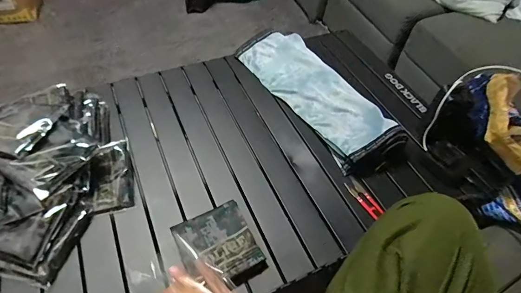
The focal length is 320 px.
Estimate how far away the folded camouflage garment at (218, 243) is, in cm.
54.8
